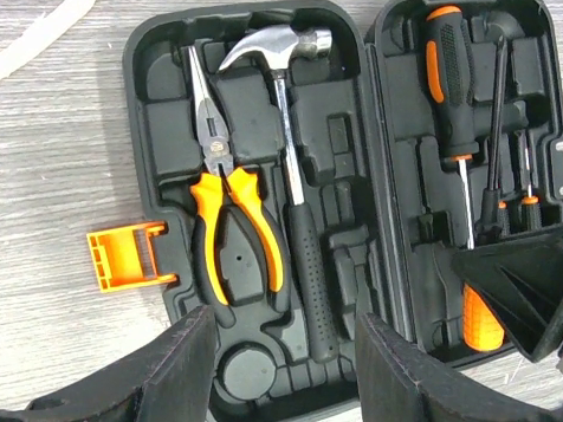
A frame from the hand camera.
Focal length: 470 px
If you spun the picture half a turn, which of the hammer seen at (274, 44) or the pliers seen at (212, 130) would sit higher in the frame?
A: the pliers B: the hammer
A
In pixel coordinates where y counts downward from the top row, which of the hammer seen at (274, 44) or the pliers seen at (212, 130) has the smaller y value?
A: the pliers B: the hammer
B
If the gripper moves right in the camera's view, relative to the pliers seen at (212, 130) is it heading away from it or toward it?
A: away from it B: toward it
A
